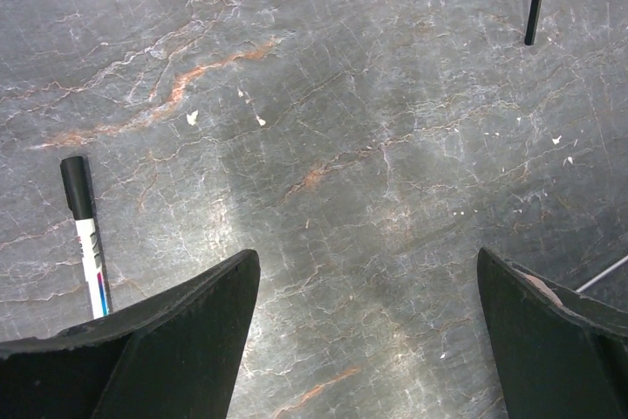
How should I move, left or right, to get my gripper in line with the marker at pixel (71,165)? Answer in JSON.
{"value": "left"}
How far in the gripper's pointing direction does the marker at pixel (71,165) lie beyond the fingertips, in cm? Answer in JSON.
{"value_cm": 9.8}
